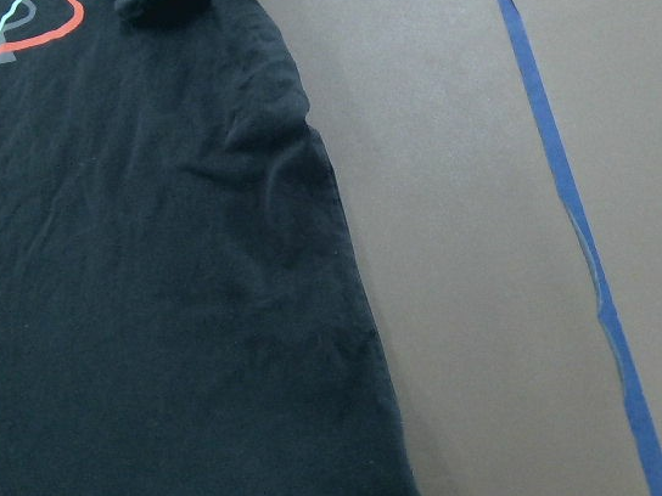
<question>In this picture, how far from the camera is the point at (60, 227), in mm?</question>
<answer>about 330mm</answer>
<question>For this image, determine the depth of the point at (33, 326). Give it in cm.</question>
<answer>about 31.3cm</answer>
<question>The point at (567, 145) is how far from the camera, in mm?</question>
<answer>about 304mm</answer>
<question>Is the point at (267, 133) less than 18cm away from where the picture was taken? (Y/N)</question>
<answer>N</answer>
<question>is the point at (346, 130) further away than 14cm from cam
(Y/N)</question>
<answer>Y</answer>
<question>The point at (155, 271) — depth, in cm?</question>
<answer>about 31.2cm</answer>
